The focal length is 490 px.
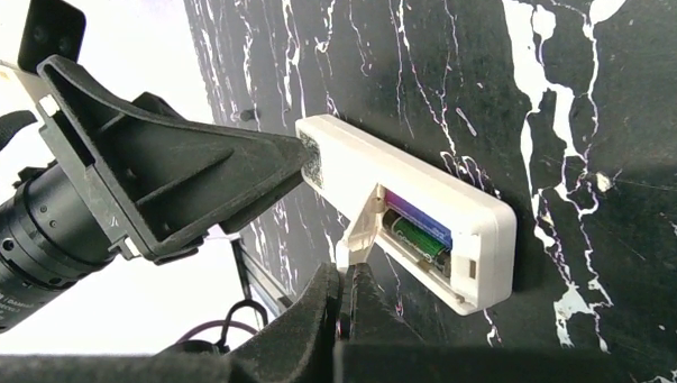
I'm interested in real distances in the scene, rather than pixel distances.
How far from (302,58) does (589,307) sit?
0.22m

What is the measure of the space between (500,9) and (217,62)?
1.444ft

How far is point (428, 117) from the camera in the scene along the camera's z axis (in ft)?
0.60

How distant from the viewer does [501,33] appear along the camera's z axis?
138mm

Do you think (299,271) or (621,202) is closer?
(621,202)

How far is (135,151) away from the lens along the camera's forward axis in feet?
0.77

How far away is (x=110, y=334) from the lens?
0.66m

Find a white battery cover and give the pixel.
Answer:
(358, 239)

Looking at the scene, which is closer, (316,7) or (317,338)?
(317,338)

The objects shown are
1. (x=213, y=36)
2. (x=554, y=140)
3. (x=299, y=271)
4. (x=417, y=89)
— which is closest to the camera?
(x=554, y=140)

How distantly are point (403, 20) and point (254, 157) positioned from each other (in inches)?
3.67

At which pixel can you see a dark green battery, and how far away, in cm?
(418, 242), 17.1 cm

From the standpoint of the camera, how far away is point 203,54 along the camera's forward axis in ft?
1.96

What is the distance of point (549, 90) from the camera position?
0.415 feet

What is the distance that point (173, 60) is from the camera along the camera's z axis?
0.65m

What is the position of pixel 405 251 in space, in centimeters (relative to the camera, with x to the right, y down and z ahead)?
(2.5, 2.2, 17.8)

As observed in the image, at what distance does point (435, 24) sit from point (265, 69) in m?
0.22

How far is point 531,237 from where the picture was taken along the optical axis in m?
0.14

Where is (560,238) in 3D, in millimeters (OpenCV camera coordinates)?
(63, 13, 133)
